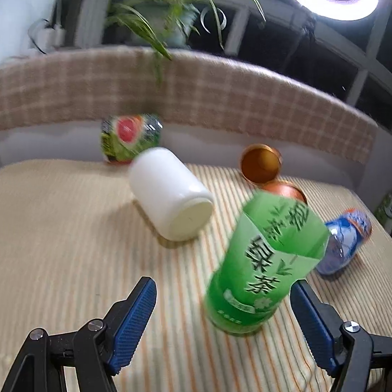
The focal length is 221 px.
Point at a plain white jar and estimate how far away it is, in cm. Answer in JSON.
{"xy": [172, 197], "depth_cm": 21.1}
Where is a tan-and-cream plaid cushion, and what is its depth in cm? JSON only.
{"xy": [185, 93], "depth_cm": 32.8}
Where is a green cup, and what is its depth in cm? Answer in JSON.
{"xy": [265, 270], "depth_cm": 12.3}
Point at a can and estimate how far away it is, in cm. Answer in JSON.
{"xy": [129, 138], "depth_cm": 29.8}
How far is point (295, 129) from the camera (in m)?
0.422
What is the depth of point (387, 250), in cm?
35.6
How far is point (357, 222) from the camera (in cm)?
27.4
